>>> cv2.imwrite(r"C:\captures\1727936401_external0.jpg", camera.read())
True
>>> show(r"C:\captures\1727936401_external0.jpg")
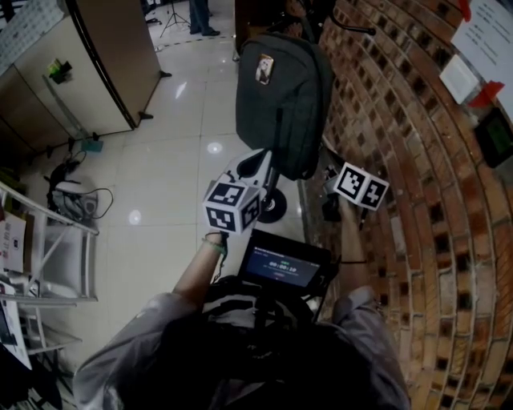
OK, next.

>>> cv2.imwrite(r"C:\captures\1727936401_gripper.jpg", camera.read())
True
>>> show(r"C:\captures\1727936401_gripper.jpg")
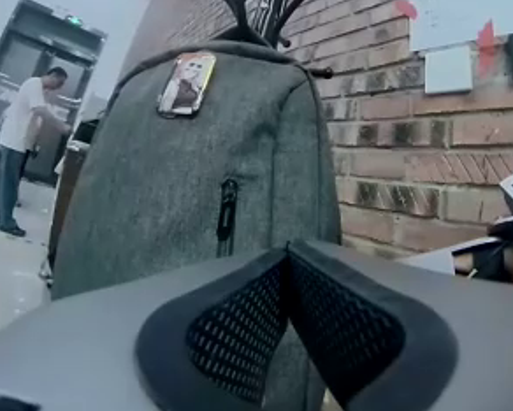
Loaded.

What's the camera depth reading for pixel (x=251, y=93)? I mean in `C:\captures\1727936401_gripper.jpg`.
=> 21.1 cm
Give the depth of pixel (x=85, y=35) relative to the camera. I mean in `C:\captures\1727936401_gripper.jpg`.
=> 327.5 cm
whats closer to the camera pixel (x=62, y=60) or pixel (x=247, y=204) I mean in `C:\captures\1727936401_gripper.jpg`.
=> Pixel (x=247, y=204)
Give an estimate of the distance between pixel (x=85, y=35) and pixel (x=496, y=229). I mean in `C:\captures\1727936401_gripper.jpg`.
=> 500.9 cm
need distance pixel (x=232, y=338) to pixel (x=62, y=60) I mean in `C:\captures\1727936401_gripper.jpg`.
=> 497.4 cm
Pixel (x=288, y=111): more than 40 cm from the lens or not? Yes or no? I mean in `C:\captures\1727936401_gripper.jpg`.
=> No
